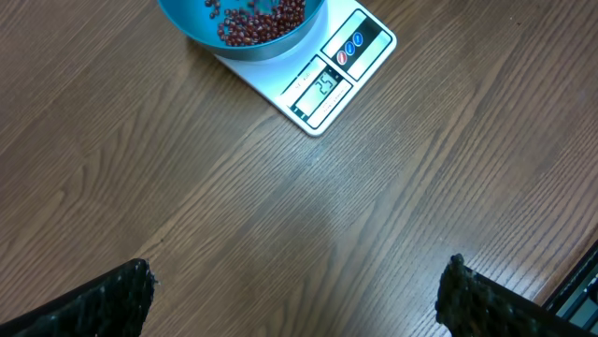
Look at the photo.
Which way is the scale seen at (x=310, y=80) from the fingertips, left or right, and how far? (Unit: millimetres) 12 millimetres to the right, more or less.
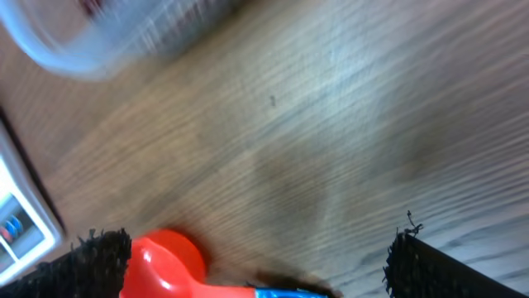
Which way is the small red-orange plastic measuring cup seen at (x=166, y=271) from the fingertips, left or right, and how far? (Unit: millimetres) 69 millimetres to the left, more or less.
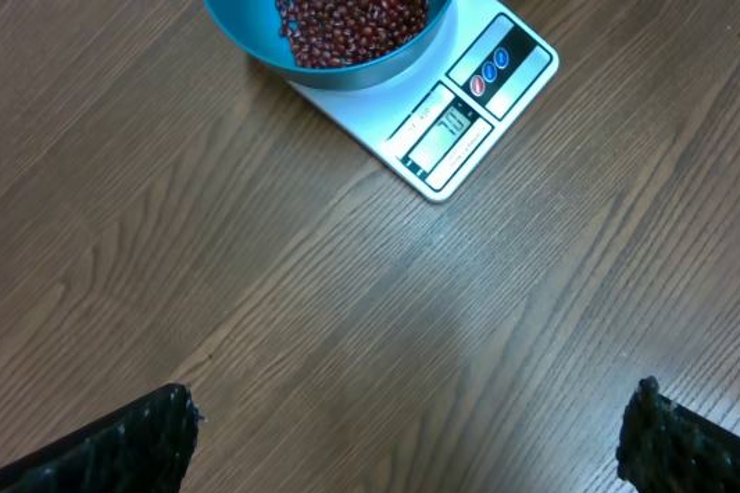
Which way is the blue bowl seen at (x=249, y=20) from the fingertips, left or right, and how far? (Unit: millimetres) 114 millimetres to the left, more or less.
